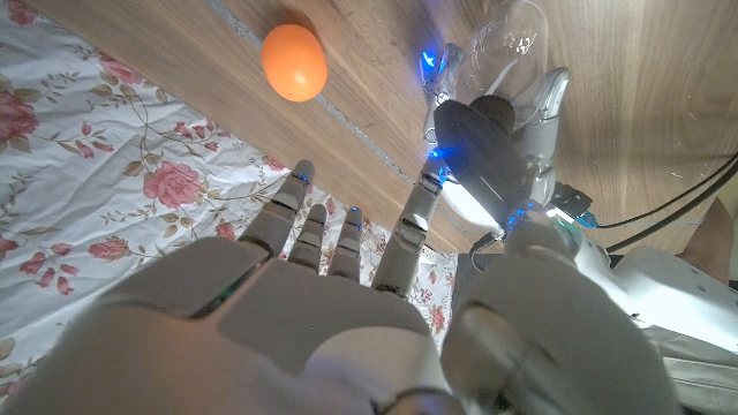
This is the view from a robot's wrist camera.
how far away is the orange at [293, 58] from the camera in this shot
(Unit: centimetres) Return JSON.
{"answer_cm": 27.6}
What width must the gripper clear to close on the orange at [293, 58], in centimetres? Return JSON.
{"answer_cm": 6.9}
